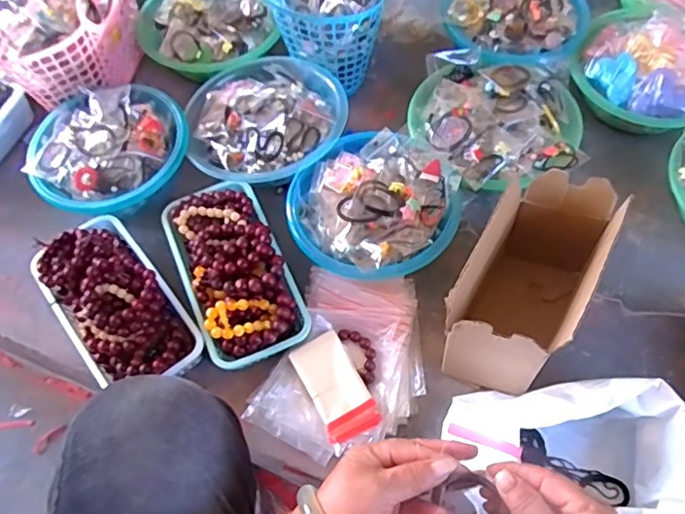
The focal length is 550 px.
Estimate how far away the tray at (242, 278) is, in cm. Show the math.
Endpoints: (202, 189), (268, 358)
Physical size ≈ 23.4 cm
Size in pixels = √((268 - 202)² + (358 - 189)²) = 181 px
Distance = focal length × physical size / size in pixels = 550 × 23.4 / 181 = 71.1 cm
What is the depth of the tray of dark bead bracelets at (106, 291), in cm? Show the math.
Endpoints: (84, 222), (180, 376)
Physical size ≈ 22.5 cm
Size in pixels = √((180 - 84)² + (376 - 222)²) = 181 px
Distance = focal length × physical size / size in pixels = 550 × 22.5 / 181 = 68.4 cm
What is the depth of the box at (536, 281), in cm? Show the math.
Endpoints: (589, 178), (483, 388)
Physical size ≈ 27.4 cm
Size in pixels = √((589 - 483)² + (388 - 178)²) = 235 px
Distance = focal length × physical size / size in pixels = 550 × 27.4 / 235 = 64.1 cm
